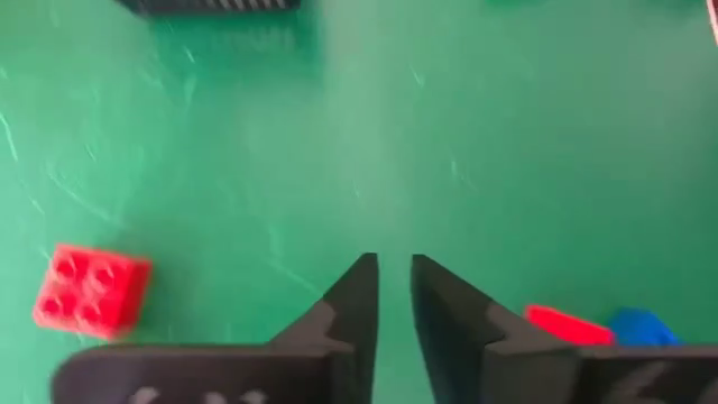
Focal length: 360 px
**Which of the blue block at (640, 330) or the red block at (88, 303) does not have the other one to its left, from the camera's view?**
the red block

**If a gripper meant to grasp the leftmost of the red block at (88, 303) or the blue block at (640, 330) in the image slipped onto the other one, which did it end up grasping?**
the blue block

